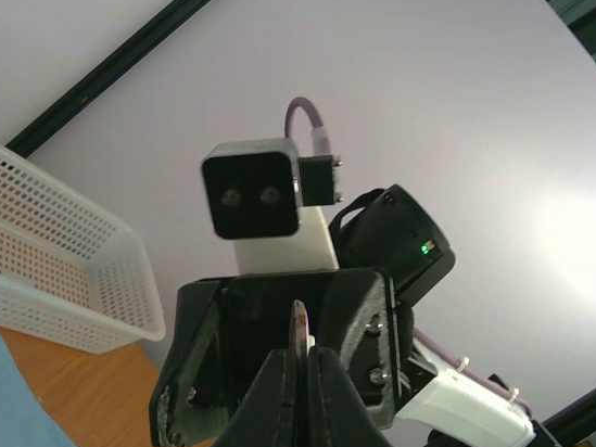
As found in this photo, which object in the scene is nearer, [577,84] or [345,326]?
[345,326]

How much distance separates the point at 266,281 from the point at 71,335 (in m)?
0.506

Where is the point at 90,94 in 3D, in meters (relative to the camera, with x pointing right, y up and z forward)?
(-0.382, 0.237, 0.772)

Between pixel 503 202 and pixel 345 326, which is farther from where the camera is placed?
pixel 503 202

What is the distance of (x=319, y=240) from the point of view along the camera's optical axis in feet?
0.661

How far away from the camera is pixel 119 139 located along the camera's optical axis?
0.794 metres

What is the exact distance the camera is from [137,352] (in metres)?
0.744

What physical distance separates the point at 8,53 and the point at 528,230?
2.852ft

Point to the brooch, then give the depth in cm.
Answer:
[300, 327], 10.2 cm

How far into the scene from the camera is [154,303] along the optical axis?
2.267ft

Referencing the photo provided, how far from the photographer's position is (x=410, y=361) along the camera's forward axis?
0.985 feet

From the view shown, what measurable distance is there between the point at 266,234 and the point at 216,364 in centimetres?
6.0

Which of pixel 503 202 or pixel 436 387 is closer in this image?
pixel 436 387

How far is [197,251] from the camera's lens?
2.621 ft

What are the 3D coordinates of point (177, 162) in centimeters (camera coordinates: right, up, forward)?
(-22.6, 11.5, 79.2)

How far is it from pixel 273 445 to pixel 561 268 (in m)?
0.833

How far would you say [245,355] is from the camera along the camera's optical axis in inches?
7.55

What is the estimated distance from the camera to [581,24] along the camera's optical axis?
299.0 cm
